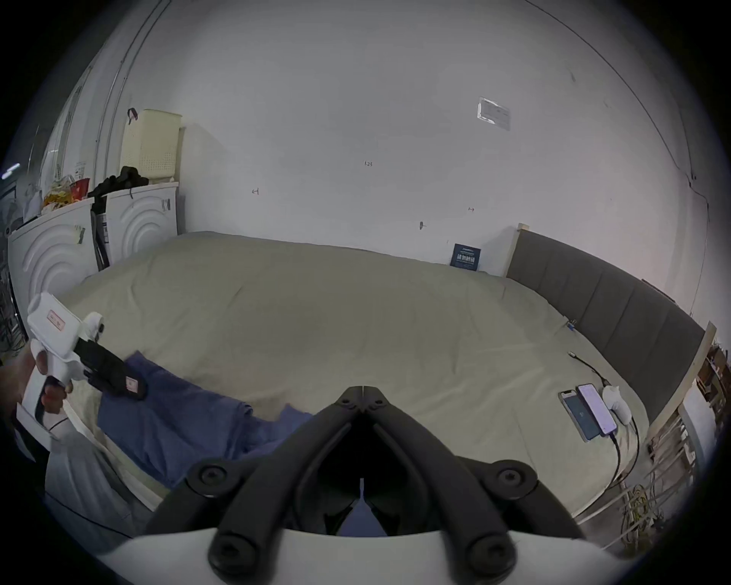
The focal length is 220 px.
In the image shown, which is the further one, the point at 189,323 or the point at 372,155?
the point at 372,155

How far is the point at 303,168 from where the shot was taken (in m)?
1.029

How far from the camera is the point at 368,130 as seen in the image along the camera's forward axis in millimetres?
931

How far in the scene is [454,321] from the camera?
0.555 m

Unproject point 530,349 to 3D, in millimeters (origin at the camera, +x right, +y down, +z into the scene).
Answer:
(443, 151, 460)

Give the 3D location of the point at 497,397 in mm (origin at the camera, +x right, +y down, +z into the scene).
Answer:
(247, 195, 327)

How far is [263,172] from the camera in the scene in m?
1.034

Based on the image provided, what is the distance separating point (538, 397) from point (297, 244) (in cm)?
113.3

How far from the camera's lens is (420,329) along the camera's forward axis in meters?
0.502

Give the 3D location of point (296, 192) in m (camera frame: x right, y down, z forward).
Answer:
(-0.385, -0.559, 1.087)

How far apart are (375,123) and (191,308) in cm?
115.6

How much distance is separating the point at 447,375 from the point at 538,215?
1.325 metres

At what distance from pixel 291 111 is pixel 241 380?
131.5 cm

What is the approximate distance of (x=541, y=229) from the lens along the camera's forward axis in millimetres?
1070

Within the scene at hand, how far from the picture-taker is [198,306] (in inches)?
16.94

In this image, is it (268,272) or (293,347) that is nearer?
(293,347)

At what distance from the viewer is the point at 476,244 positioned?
1.156m

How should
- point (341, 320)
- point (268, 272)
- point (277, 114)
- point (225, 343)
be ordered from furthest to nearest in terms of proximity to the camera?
point (277, 114) → point (268, 272) → point (341, 320) → point (225, 343)

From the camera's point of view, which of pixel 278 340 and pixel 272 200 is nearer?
pixel 278 340

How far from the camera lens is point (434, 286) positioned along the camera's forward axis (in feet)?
2.547

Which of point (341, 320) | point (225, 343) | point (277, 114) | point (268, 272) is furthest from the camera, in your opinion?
point (277, 114)

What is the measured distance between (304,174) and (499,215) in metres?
1.145
